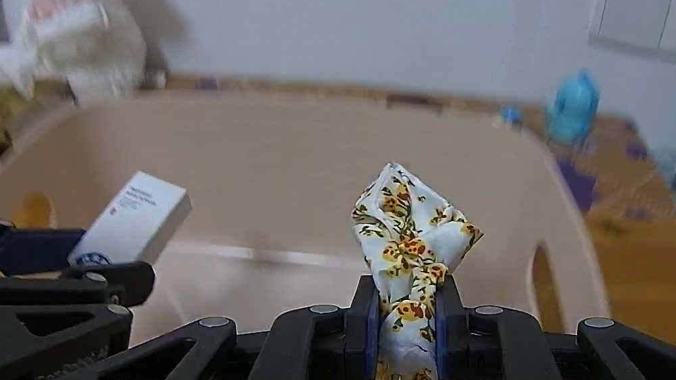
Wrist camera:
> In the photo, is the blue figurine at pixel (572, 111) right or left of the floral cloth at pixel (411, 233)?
Right
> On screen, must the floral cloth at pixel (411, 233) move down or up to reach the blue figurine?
Up
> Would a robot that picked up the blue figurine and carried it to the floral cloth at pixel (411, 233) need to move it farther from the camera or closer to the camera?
Closer
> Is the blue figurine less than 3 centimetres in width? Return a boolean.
False
